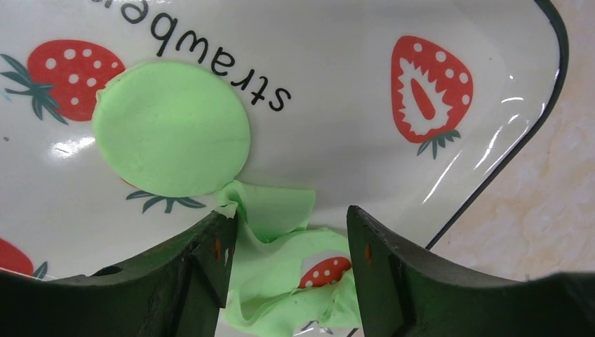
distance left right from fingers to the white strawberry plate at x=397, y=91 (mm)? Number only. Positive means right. 55
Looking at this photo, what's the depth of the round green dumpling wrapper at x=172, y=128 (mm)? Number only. 133
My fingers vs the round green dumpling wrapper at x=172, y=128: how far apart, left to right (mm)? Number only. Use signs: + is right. -51
